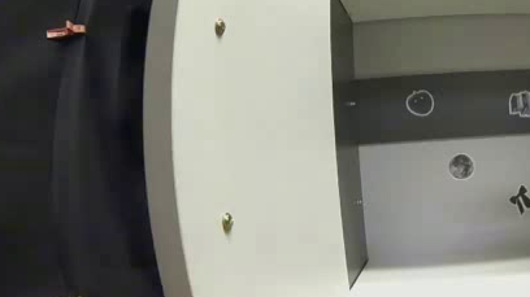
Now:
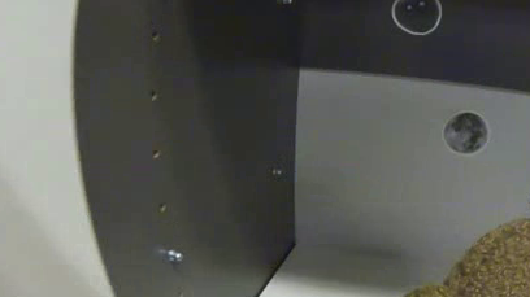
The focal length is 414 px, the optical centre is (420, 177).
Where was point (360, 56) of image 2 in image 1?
[393, 131]
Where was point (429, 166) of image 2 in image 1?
[443, 190]
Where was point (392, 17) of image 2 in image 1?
[407, 108]
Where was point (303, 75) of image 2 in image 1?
[361, 149]
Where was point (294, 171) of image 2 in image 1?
[364, 205]
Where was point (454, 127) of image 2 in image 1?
[453, 164]
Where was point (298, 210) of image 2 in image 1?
[368, 232]
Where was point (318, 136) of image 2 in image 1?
[376, 181]
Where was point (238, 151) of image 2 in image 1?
[346, 177]
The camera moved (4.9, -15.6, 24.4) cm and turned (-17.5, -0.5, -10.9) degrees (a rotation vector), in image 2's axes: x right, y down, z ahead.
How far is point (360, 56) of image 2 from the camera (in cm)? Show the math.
Match in image 1: (393, 131)
Lens distortion: too large to triangulate
Estimated depth ≈ 34.3 cm
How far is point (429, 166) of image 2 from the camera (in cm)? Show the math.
Match in image 1: (443, 190)
Lens distortion: small
Without the rotation = (443, 190) rotated by (17.5, 0.5, 10.9) degrees = (457, 66)
Parallax in y = 66 - 166 = -100 px
Pixels from centre = 66 - 177 = -111 px
Depth = (focal length × move down - pixels from centre × move ahead) / parallax = (414 × (-15.6) - (-111) × 24.4) / (-100) = (-6458.4 - (-2708.4)) / (-100) = -3750 / (-100) = 37.5 cm
